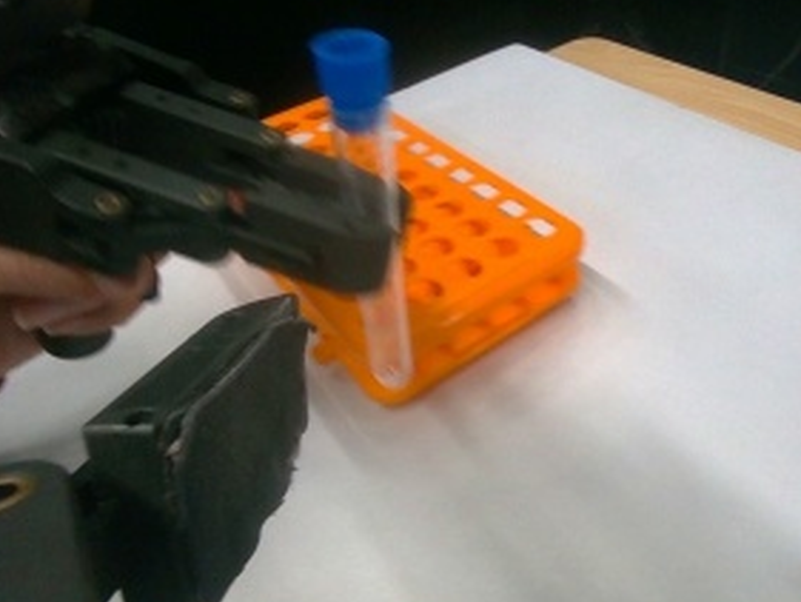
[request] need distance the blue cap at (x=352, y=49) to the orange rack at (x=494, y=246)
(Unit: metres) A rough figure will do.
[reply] Approx. 0.17 m.
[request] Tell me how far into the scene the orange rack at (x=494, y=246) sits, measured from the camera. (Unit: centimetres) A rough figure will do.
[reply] Approx. 30 cm.
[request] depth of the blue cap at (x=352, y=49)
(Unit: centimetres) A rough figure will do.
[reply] Approx. 14 cm.
